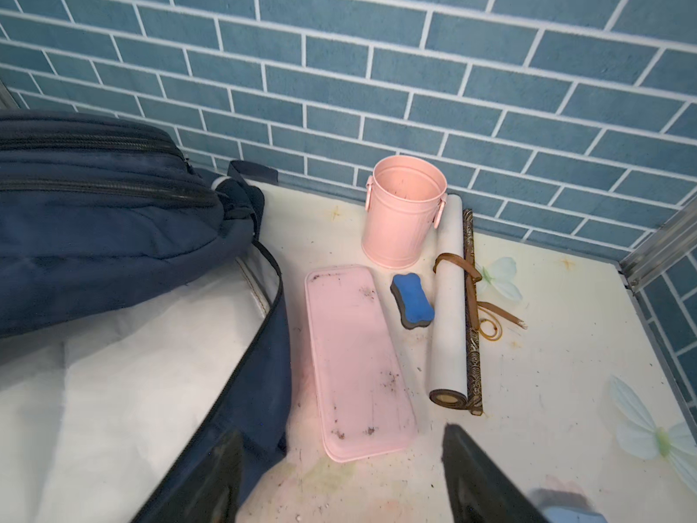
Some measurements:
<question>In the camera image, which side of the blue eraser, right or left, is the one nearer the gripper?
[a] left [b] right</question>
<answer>a</answer>
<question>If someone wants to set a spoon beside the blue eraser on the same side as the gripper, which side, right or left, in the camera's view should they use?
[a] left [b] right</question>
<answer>a</answer>
